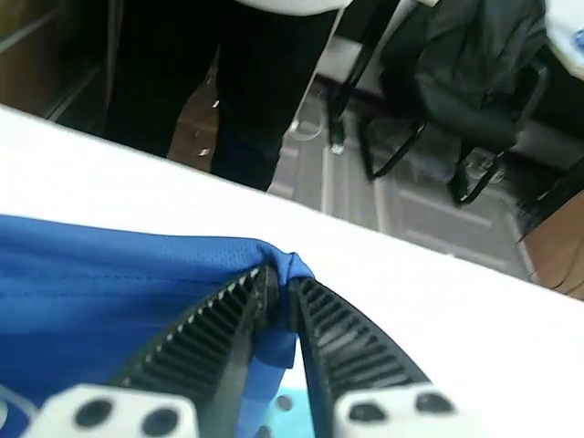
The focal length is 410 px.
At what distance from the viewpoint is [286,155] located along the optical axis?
1594mm

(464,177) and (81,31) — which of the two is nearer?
(81,31)

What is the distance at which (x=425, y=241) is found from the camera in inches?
61.49

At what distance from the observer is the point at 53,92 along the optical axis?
4.344 ft

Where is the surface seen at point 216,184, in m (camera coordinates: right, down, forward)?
(-0.082, -0.033, 0.396)

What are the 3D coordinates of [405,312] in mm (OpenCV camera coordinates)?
(95, 85, 376)

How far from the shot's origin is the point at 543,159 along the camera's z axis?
2.022 metres

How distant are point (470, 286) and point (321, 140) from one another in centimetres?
138.5

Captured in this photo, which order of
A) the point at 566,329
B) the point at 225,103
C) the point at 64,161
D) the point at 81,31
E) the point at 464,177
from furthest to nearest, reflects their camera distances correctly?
the point at 464,177
the point at 81,31
the point at 225,103
the point at 566,329
the point at 64,161

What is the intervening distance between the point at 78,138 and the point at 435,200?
160.3cm

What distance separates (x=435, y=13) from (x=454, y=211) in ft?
2.650

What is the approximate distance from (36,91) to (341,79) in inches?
46.80

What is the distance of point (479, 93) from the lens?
141.7 cm

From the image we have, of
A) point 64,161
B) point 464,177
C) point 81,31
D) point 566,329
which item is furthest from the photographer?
point 464,177

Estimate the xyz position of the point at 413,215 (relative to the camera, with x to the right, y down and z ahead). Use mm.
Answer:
(446, -14, 1640)

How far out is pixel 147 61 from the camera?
2.589ft

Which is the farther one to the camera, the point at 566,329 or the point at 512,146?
the point at 512,146

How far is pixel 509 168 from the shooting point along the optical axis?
211.5 centimetres

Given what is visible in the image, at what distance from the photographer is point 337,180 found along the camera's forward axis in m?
1.607

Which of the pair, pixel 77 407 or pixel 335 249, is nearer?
pixel 77 407

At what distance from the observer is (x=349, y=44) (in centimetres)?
174.7

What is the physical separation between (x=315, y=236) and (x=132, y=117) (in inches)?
25.67

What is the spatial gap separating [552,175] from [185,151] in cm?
180.0
